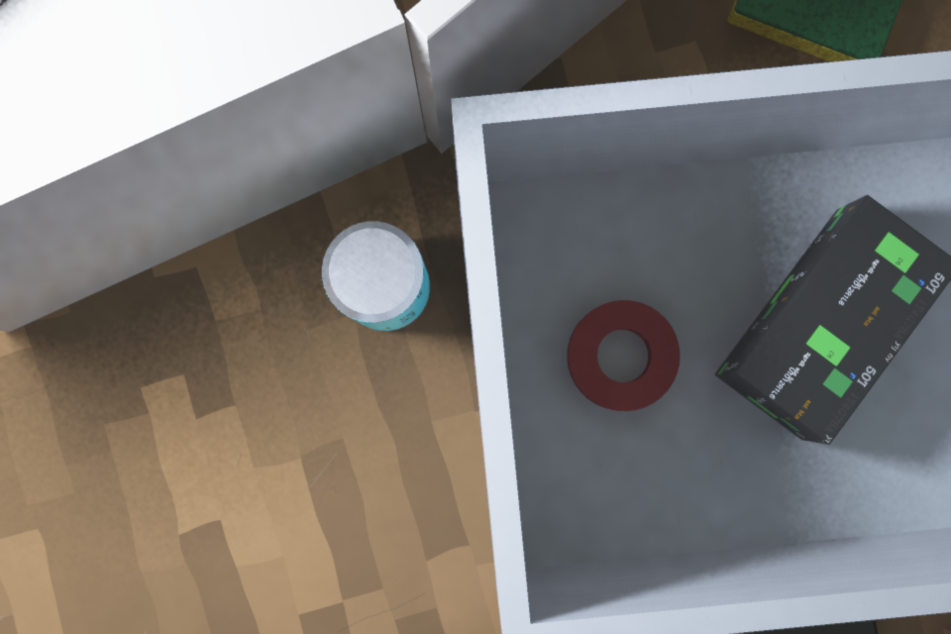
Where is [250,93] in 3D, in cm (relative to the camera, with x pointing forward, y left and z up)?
(64.8, 9.2, 9.1)

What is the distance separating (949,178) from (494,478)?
1.282ft

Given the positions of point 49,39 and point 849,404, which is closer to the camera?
point 49,39

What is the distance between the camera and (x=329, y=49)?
64.6 centimetres

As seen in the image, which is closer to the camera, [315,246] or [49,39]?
[49,39]

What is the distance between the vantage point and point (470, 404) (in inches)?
37.78

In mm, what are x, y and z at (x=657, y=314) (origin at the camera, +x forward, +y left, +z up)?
(940, -107, 1)

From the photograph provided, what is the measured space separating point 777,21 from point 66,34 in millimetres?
453

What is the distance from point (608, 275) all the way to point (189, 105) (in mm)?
376

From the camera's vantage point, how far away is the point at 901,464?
0.955 meters

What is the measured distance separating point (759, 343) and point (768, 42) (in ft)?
0.666

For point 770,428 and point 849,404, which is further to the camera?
point 770,428

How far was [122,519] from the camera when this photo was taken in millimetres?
956

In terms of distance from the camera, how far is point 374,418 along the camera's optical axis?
37.76 inches

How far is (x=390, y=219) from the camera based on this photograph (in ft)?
3.163

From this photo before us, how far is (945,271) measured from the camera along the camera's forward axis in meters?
0.884

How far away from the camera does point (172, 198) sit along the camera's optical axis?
0.787 m

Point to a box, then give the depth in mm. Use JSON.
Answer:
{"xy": [837, 320], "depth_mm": 882}
